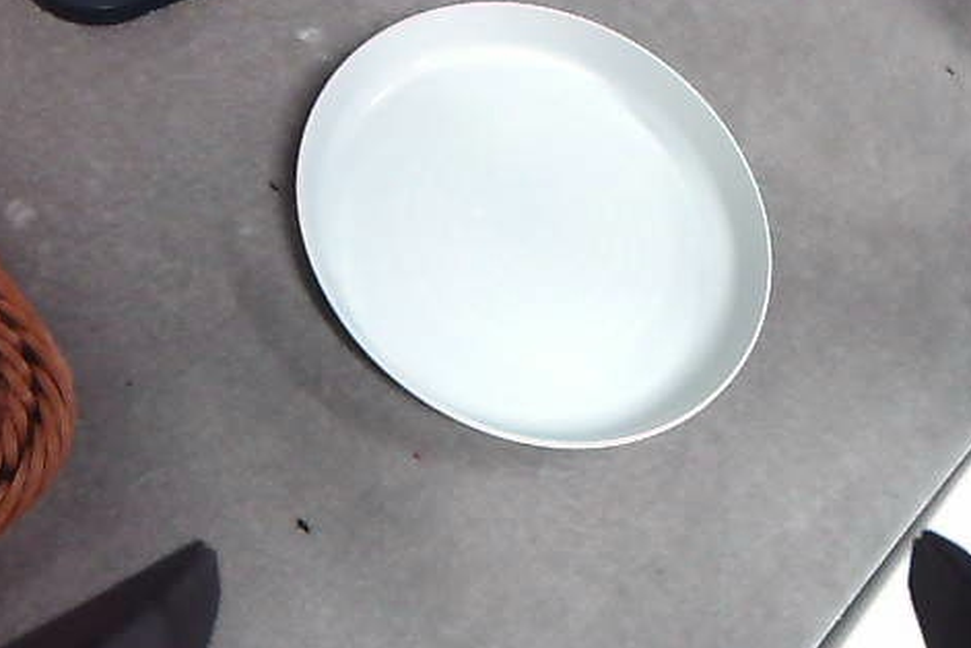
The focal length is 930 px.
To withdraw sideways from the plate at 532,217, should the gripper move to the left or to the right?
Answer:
Right
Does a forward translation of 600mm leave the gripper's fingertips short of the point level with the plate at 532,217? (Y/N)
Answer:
N
